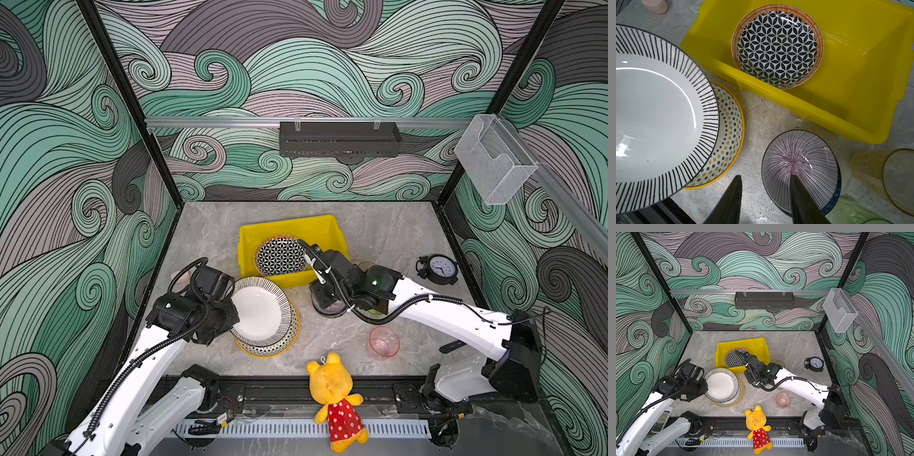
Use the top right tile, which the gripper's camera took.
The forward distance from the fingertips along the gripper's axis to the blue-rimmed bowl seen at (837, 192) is 2.0 in.
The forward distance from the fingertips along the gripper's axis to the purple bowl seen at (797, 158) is 4.2 in.
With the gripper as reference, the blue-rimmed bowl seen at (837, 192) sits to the right.
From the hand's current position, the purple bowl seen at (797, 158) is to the right.
